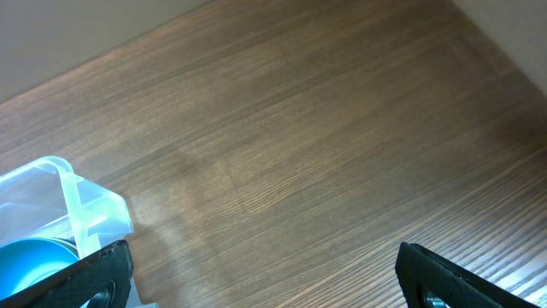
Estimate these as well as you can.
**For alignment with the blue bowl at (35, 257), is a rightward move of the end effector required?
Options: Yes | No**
No

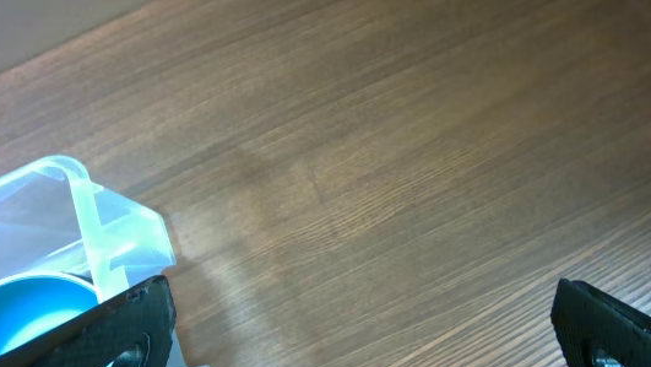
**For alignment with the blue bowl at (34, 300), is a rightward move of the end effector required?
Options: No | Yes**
No

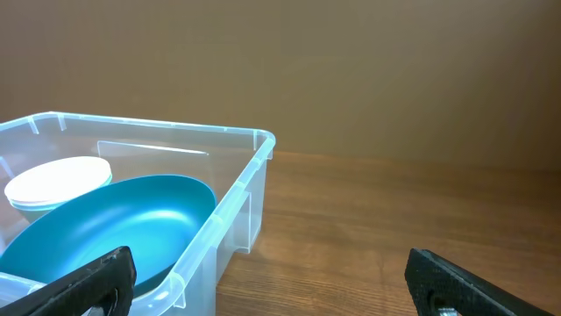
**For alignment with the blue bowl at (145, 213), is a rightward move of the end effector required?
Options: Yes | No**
No

